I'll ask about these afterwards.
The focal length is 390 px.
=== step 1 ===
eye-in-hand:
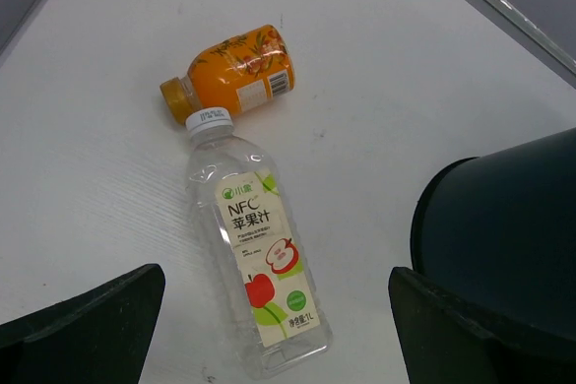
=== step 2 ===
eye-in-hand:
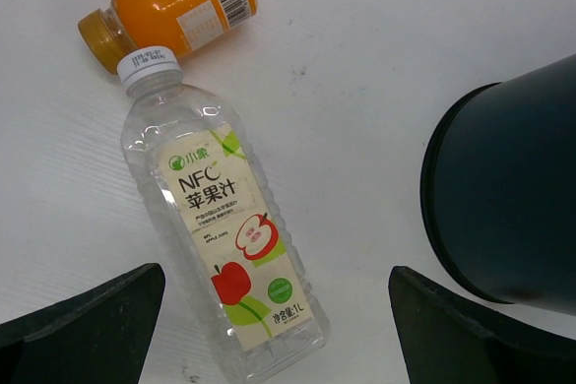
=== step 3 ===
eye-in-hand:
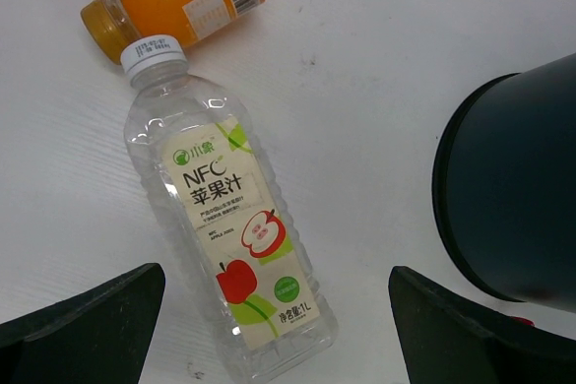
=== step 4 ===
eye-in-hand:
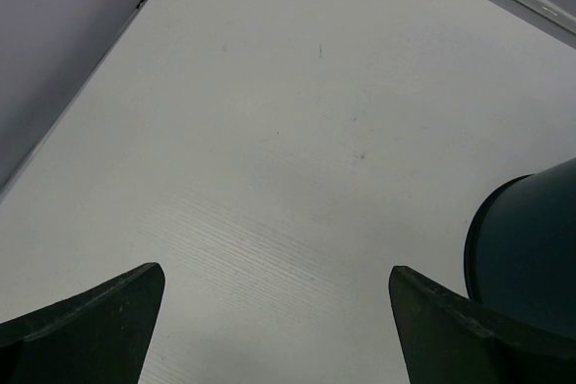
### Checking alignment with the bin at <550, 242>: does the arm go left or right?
Right.

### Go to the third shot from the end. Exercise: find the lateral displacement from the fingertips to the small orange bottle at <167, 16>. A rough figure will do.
0.07 metres left.

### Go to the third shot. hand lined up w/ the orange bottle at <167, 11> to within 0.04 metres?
No.

